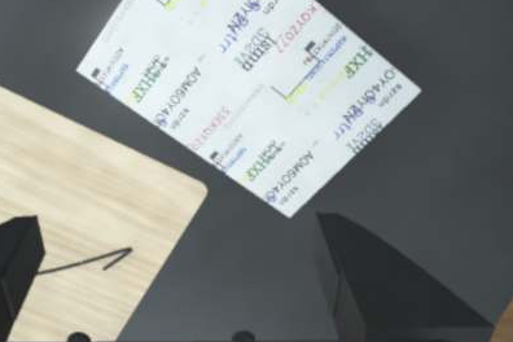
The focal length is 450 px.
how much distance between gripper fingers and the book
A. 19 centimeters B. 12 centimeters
A

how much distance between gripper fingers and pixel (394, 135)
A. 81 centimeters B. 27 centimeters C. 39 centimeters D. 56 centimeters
B

